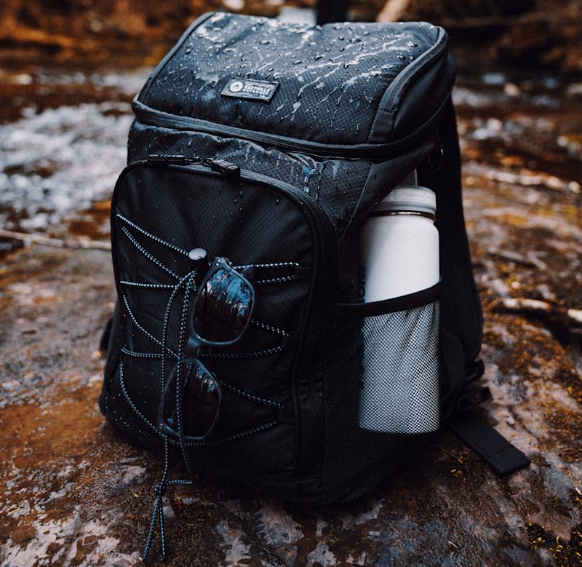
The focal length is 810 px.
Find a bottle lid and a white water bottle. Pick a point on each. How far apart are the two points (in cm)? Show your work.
Bottle lid: at (409, 199), depth ≈ 71.1 cm
White water bottle: at (400, 329), depth ≈ 69.3 cm
Difference across the image ≈ 11.3 cm
Depth difference = 71.1 - 69.3 = 1.8 cm
Distance = sqrt(difference across the image^2 + depth difference^2) = sqrt(11.3^2 + 1.8^2) = 11.4 cm
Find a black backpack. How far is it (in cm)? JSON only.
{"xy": [292, 235], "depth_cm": 65.5}
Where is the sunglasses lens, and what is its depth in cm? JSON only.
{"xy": [223, 307], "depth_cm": 65.4}
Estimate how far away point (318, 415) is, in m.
0.67
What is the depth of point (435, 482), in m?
0.73
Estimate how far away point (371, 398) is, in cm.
69.7
